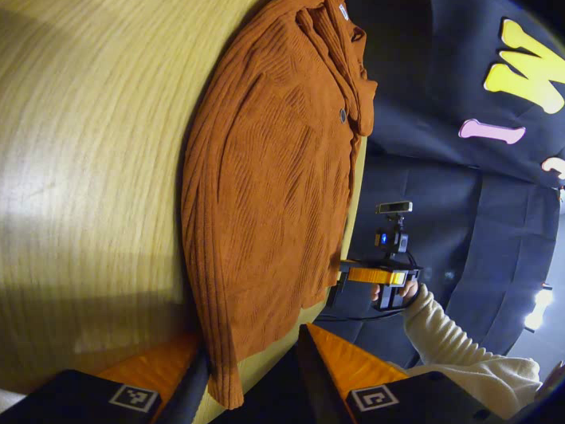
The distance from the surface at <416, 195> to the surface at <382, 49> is 87 cm.
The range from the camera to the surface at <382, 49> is 47 cm.
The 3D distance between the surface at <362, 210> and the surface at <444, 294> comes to 70 cm.
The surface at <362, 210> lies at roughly 122 cm from the camera.
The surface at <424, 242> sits 116 cm from the camera.
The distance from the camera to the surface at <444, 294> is 111 cm.
